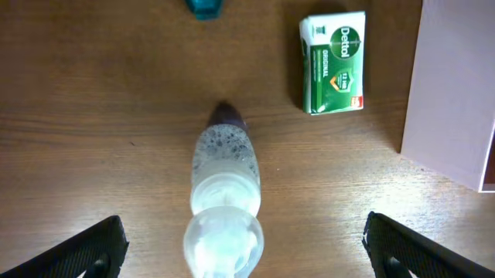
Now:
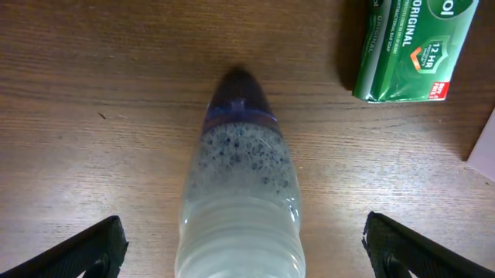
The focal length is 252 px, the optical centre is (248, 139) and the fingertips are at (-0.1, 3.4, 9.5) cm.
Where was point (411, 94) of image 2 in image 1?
[339, 106]
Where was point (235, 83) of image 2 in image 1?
[222, 112]
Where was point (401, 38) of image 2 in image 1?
[321, 72]
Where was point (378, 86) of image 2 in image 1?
[315, 103]
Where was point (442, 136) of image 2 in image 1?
[376, 136]
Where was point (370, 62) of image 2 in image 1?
[306, 88]
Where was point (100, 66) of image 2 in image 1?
[131, 110]
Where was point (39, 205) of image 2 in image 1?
[84, 218]
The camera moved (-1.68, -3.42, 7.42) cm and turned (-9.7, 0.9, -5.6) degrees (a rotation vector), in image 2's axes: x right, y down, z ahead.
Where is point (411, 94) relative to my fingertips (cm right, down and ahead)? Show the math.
In image 1: (339, 106)
Lens distortion: small
With the camera's turn undone = (339, 106) rotated by (9.7, -0.9, 5.6) degrees = (343, 71)
Disparity in x = 343 − 411 = -68 px
Pixels from centre = 343 − 248 = 95 px
Depth = (focal length × move right − pixels from centre × move ahead) ÷ disparity = (252 × (-1.68) − 95 × 7.42) ÷ (-68) = (-423.36 − 704.9) ÷ (-68) = -1128.26 ÷ (-68) = 16.6 cm
Right of the camera ≈ 10.9 cm
Down from the camera ≈ -3.0 cm
Offset = (right, down, depth) − fingertips = (10.9, -3.0, 16.6) − (-0.1, 3.4, 9.5) = (11.0, -6.4, 7.1) cm
Between the fingers? no
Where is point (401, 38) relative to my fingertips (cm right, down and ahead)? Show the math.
In image 1: (321, 72)
Lens distortion: small
With the camera's turn undone = (321, 72) rotated by (9.7, -0.9, 5.6) degrees = (330, 32)
Disparity in x = 330 − 401 = -71 px
Pixels from centre = 330 − 248 = 82 px
Depth = (focal length × move right − pixels from centre × move ahead) ÷ disparity = (252 × (-1.68) − 82 × 7.42) ÷ (-71) = (-423.36 − 608.44) ÷ (-71) = -1031.8 ÷ (-71) = 14.5 cm
Right of the camera = (x − centre x) × depth ÷ focal length = (401 − 248) × 14.5 ÷ 252 = 8.8 cm
Down from the camera = (y − centre y) × depth ÷ focal length = (38 − 139) × 14.5 ÷ 252 = -5.8 cm
Offset = (right, down, depth) − fingertips = (8.8, -5.8, 14.5) − (-0.1, 3.4, 9.5) = (8.9, -9.2, 5.0) cm
Between the fingers? no
